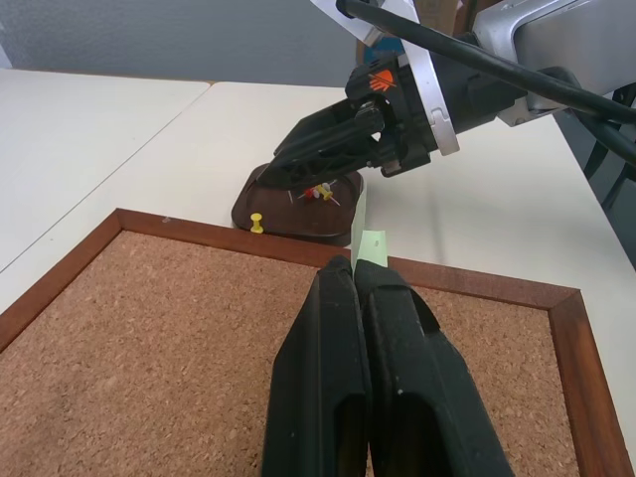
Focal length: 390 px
measured depth of the spot at (49, 47): 68.9 centimeters
the spot at (191, 324) camera distance: 20.2 centimeters
deeper object, the spot at (567, 265) vs the spot at (526, 426): The spot at (567, 265)
